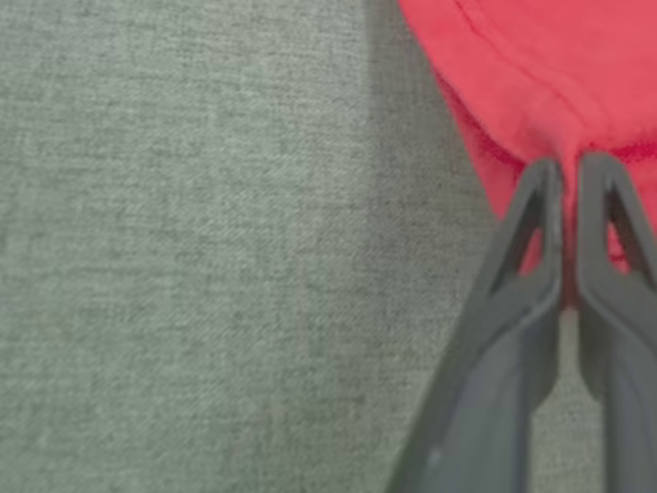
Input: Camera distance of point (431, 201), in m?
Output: 0.169
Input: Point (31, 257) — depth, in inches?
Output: 6.0
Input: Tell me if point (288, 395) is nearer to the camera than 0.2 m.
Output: yes
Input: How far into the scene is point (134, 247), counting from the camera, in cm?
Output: 15.6
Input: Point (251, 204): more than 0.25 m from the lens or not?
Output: no
